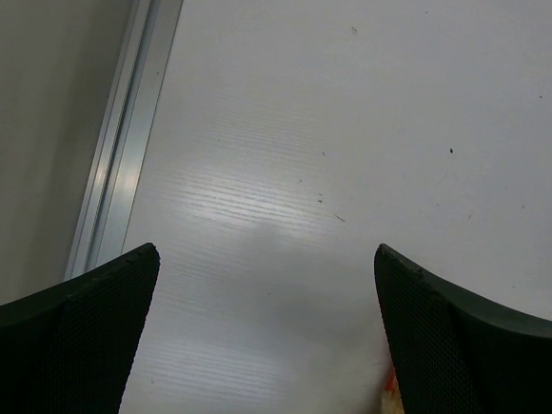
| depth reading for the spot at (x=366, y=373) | 31.4cm. |
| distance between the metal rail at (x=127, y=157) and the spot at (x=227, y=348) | 18.3cm. |
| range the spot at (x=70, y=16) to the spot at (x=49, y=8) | 2.0cm. |
